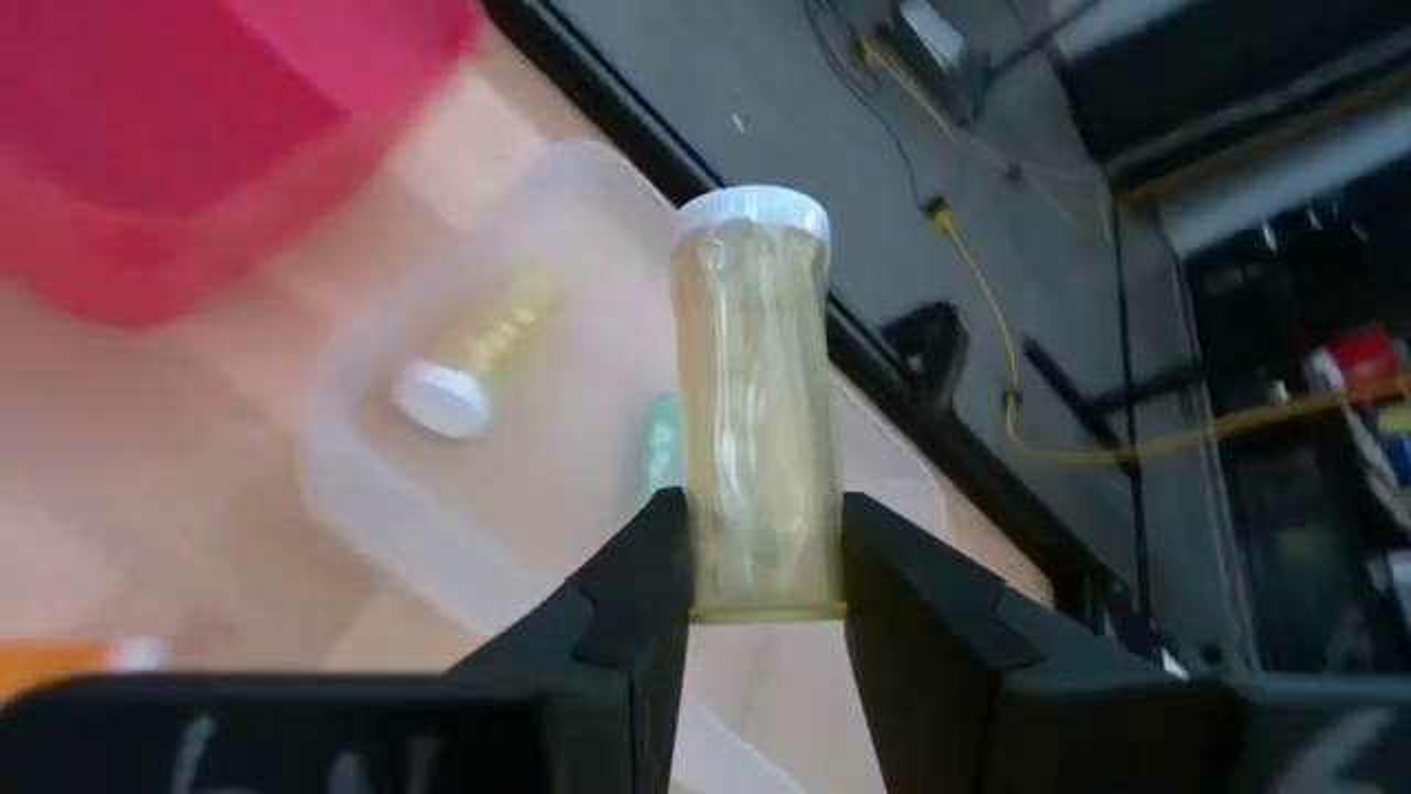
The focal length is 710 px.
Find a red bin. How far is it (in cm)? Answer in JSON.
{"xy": [199, 133], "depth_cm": 21.7}
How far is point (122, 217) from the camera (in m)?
0.143
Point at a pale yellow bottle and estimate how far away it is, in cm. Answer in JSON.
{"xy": [759, 398], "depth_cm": 11.6}
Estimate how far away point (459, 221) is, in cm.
27.0
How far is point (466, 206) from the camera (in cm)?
27.4
